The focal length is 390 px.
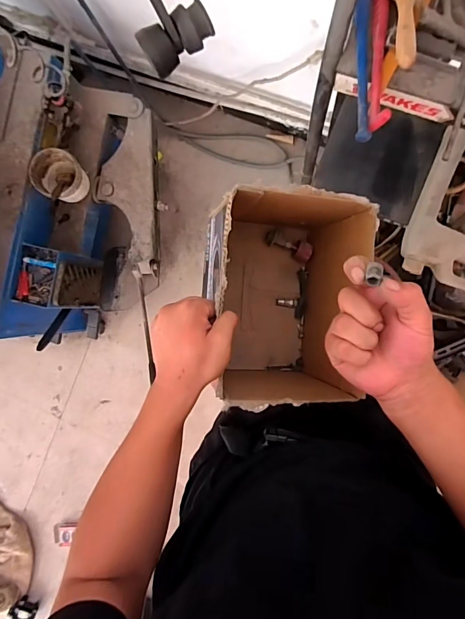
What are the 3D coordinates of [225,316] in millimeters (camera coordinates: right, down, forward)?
(-7, 8, 439)

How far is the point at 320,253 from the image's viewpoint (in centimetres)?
62.4

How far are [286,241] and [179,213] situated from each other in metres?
0.854

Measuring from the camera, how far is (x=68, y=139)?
1073 mm

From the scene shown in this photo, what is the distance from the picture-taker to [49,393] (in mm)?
1463

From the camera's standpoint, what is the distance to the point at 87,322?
137.5cm

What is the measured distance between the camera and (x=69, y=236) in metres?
1.111

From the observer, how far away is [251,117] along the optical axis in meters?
1.355

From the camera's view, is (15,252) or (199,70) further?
(199,70)

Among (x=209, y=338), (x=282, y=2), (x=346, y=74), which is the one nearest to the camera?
(x=209, y=338)

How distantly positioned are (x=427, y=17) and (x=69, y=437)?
1528mm

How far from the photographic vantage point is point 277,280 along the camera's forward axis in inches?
25.65

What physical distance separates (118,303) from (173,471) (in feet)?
2.619

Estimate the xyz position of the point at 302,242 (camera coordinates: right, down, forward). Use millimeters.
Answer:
(115, -111, 641)

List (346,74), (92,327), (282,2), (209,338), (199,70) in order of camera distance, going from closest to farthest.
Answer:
1. (209,338)
2. (346,74)
3. (282,2)
4. (199,70)
5. (92,327)

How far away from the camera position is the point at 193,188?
1441mm

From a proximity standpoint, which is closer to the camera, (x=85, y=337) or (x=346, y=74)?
(x=346, y=74)

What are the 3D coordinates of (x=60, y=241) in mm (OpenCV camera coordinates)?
(-485, -192, 1113)

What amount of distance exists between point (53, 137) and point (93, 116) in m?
0.136

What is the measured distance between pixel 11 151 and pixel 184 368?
0.886 meters

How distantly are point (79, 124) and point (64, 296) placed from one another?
1.569ft

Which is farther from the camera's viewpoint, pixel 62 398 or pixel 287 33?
pixel 62 398

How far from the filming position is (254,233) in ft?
2.086
